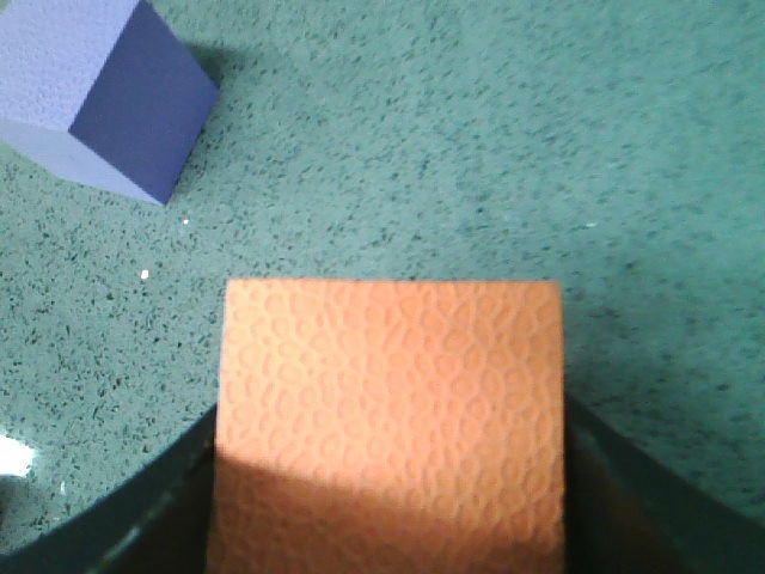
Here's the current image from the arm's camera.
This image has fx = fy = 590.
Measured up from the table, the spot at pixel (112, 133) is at 4 cm.
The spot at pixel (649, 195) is 0 cm above the table.
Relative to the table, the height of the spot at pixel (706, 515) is 12 cm.
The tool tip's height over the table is 8 cm.
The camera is 20 cm above the table.
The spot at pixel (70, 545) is 14 cm above the table.
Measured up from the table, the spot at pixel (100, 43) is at 6 cm.
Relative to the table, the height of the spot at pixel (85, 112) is 6 cm.
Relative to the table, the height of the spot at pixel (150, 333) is 0 cm.
